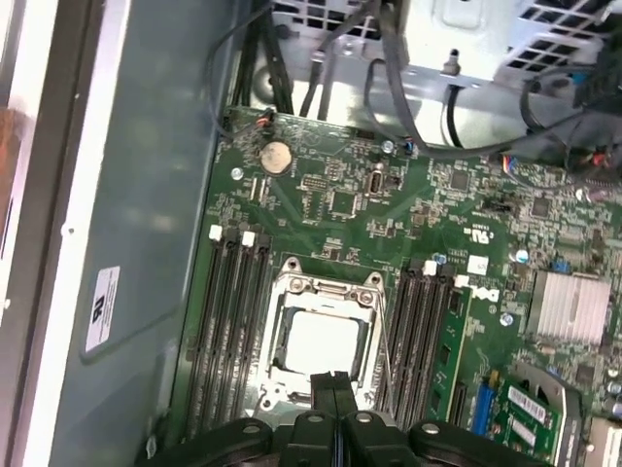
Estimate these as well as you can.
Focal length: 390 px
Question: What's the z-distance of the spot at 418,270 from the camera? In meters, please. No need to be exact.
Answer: 0.24 meters

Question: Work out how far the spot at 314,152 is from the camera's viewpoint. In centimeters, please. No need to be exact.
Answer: 25 centimeters

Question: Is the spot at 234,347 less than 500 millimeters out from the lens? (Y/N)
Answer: Y

